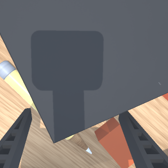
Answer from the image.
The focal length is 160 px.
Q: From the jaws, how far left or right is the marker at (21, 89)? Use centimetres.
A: left by 5.5 cm
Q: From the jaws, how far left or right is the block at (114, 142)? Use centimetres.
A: right by 4.5 cm
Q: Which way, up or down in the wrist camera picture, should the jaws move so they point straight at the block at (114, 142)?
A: down
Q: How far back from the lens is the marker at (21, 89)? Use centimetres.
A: 16.7 cm
